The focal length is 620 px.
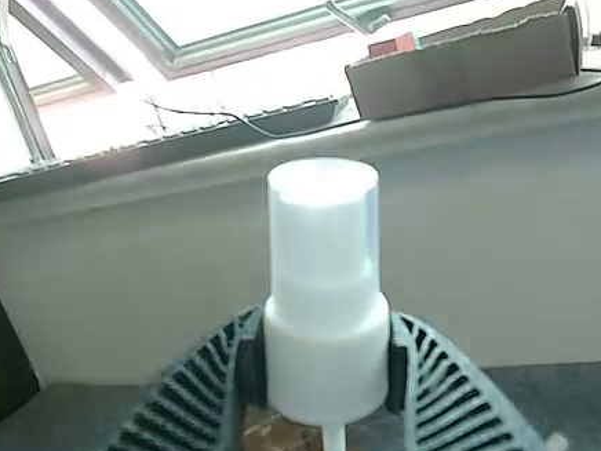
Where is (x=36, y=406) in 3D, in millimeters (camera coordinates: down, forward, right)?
(226, 824, -330)

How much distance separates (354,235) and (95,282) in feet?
2.285

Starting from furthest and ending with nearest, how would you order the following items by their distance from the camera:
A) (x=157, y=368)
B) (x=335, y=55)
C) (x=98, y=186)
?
1. (x=335, y=55)
2. (x=157, y=368)
3. (x=98, y=186)

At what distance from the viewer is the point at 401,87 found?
0.488 metres

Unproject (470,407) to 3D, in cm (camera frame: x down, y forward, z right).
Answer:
(2.8, 9.6, 2.7)

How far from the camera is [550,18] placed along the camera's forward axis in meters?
0.409

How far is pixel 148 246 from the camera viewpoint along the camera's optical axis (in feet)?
2.301

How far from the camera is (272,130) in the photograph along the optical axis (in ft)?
1.844

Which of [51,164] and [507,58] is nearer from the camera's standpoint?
[507,58]

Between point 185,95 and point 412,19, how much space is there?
47.6cm

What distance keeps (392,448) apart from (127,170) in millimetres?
368

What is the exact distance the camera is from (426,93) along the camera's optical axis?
1.578ft

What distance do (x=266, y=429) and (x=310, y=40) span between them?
63.7cm

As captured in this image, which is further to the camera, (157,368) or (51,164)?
(157,368)

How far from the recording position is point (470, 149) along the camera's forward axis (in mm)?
515

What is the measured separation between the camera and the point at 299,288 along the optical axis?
0.112 meters

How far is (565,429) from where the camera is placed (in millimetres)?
490

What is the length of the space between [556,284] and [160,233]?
0.408m

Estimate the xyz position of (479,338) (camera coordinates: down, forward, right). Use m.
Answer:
(0.109, 0.591, 0.172)

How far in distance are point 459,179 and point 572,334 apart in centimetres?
17.7

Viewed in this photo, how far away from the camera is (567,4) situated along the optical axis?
0.411m

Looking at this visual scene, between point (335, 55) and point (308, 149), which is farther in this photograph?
point (335, 55)

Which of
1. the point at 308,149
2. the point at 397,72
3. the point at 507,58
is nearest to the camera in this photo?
the point at 507,58
